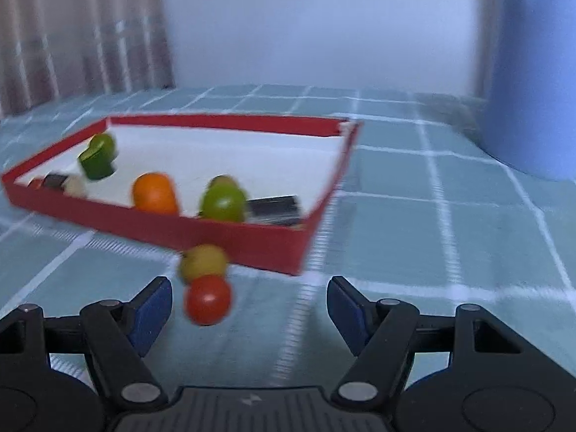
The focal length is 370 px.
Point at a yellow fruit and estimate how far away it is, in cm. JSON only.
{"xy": [205, 259], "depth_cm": 20.1}
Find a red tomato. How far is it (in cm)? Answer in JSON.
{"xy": [208, 297], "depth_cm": 18.2}
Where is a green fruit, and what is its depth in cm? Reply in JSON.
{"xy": [222, 201], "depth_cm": 24.4}
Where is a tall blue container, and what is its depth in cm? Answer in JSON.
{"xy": [544, 92], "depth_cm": 26.3}
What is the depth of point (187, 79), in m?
1.379
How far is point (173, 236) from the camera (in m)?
0.234
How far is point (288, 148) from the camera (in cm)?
37.1
